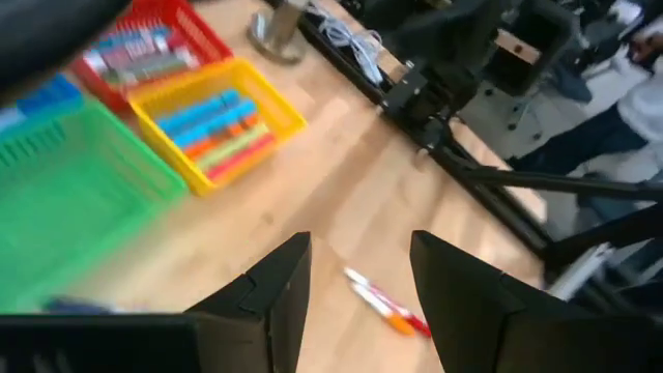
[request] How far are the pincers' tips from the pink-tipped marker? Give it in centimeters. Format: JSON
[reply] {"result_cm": 32.8}
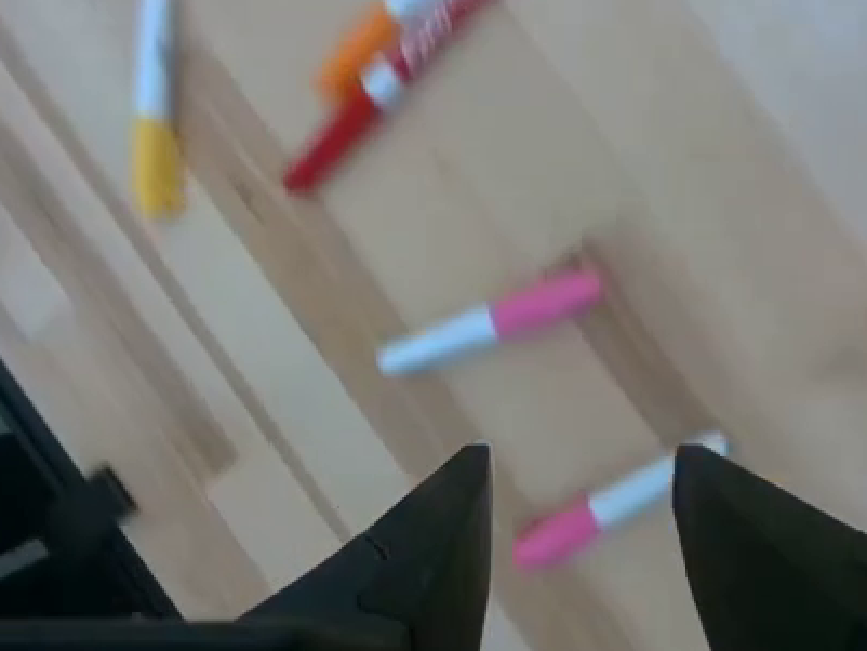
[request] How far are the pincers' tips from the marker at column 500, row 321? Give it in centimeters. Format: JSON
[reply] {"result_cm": 13.4}
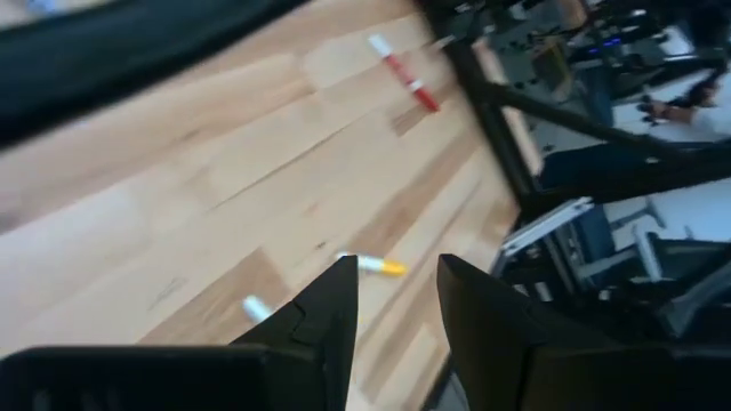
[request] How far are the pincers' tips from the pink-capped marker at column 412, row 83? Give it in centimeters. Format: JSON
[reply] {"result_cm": 42.4}
